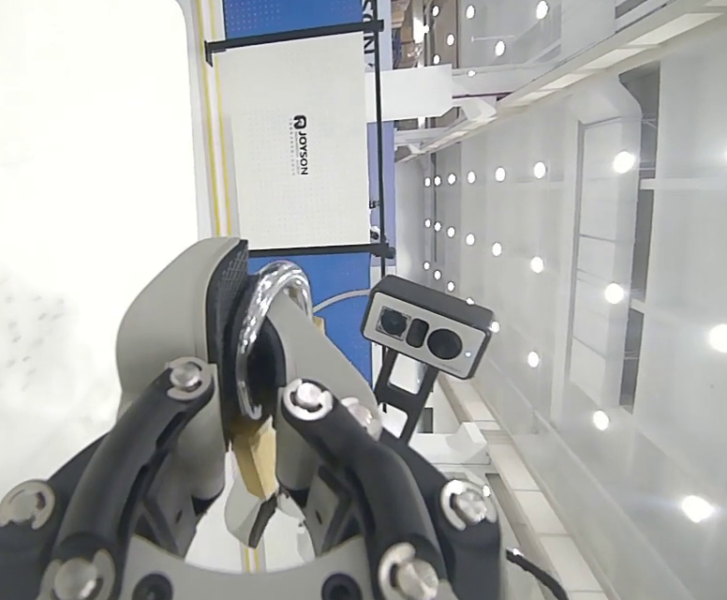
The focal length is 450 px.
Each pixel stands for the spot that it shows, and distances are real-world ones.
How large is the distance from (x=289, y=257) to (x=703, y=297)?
7063 millimetres

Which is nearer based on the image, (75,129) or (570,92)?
(75,129)

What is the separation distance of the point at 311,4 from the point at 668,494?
8712 millimetres

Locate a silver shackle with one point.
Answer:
[274,284]

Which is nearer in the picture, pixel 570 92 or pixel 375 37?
pixel 375 37

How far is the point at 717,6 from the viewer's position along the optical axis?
19.865 ft

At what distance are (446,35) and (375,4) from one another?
1043.6 cm

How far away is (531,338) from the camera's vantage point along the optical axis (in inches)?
426.71

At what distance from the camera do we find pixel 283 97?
291.4cm

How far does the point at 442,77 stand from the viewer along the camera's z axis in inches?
412.71

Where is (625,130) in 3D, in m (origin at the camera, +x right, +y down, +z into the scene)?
(4.668, -3.048, 8.975)

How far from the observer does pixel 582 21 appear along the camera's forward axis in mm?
8719

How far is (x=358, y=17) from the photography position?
277.7cm

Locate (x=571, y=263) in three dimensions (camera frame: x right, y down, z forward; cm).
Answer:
(408.1, -73.0, 999.1)

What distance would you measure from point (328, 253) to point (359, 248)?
0.217 m

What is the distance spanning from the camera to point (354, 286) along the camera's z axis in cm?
325.7

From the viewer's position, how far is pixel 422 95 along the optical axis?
10645 millimetres

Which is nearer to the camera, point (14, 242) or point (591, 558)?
point (14, 242)
